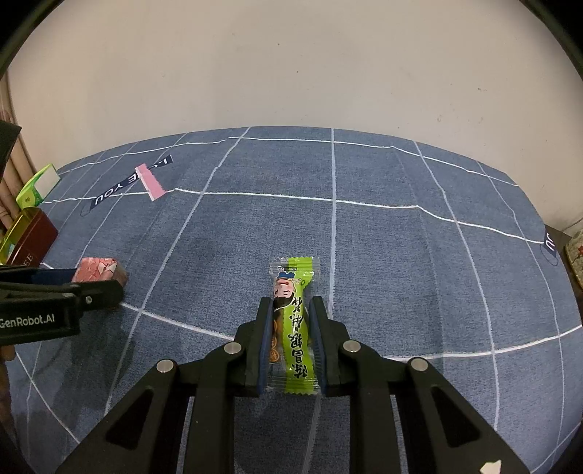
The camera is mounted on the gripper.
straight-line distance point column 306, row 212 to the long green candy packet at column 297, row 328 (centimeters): 10
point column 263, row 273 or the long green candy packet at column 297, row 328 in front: long green candy packet at column 297, row 328
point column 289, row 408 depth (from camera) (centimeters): 9
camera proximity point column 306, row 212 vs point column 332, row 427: point column 332, row 427
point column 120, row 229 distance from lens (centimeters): 18
